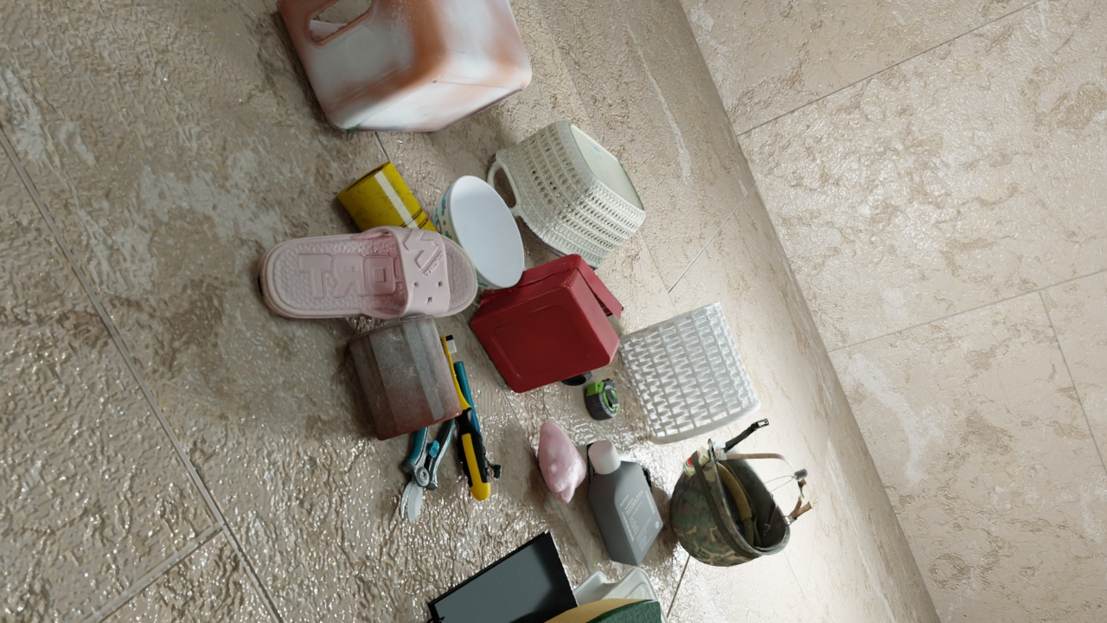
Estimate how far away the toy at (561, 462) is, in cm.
101.4
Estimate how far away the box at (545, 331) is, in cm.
100.1
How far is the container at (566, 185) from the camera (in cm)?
121.3
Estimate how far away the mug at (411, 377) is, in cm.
80.4
